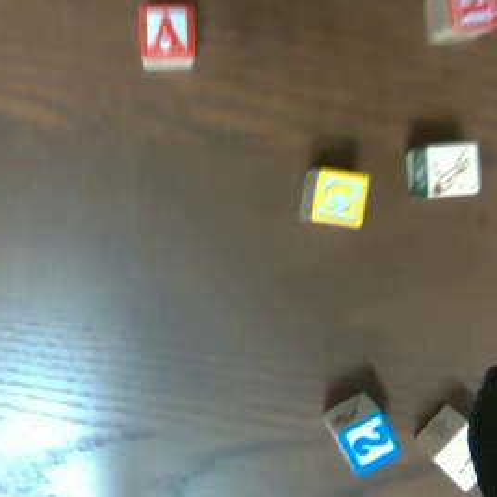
To pick up the plain pale block near (447, 162), how wide is it across? Reply in plain English. From the image, the width of the plain pale block near (447, 162) is estimated at 3.8 cm.
How wide do my fingers need to spread to hold the yellow-edged cube near (336, 188)? Reply in plain English. The yellow-edged cube near (336, 188) measures 3.4 cm across.
the red-bordered cube near (167, 17) broader than 5 cm
Yes or no? no
What's the spatial distance between the yellow-edged cube near (336, 188) and the plain pale block near (447, 162)? Reply in plain English. The direct distance between the yellow-edged cube near (336, 188) and the plain pale block near (447, 162) works out to 6.7 cm.
